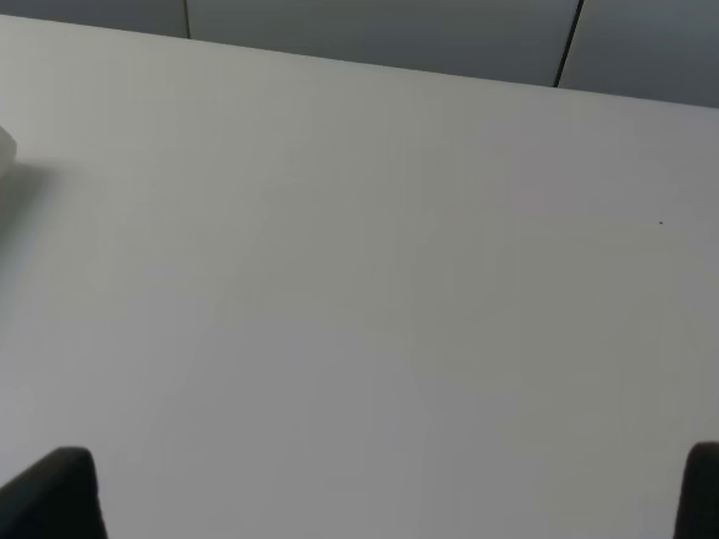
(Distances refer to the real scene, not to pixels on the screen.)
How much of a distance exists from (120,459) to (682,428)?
31.1 centimetres

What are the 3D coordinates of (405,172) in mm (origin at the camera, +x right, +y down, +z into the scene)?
(34, -71, 551)

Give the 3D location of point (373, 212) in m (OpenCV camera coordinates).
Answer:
(0.010, -0.040, 0.523)

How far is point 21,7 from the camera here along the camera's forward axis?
2.351 ft

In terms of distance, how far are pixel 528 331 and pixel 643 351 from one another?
7.1cm

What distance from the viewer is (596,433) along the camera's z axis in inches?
16.72

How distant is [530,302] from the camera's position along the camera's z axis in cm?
48.2

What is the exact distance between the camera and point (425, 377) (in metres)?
0.440

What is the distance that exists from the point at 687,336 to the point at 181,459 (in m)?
0.315

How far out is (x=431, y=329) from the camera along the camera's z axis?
46.2cm

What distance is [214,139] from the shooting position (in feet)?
1.820

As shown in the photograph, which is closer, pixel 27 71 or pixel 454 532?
pixel 454 532

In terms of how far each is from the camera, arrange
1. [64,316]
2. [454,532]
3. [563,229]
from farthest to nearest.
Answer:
[563,229] > [64,316] > [454,532]

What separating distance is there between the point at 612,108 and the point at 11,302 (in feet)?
1.552

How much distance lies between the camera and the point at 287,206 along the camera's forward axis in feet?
1.704

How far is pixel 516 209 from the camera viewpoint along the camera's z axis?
53.5 centimetres

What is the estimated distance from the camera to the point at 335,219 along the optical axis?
1.689 ft

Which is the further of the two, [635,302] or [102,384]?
[635,302]

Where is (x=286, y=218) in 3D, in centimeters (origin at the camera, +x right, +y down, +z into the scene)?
(-5.0, -3.5, 51.2)

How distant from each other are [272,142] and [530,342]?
9.48 inches

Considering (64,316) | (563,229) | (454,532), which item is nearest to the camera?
(454,532)

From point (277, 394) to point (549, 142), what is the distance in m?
0.305

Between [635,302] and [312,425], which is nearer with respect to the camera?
[312,425]
